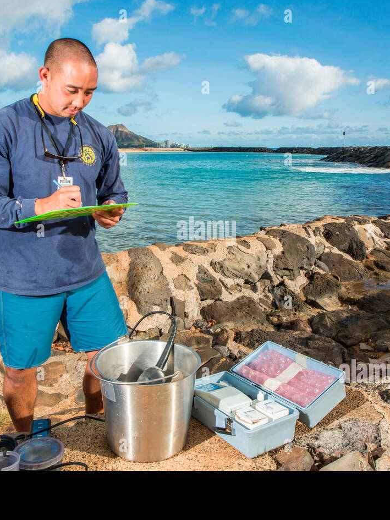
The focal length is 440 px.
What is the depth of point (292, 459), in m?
2.42
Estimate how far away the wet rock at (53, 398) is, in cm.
442.6
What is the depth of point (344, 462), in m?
2.38
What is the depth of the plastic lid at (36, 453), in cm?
215.4
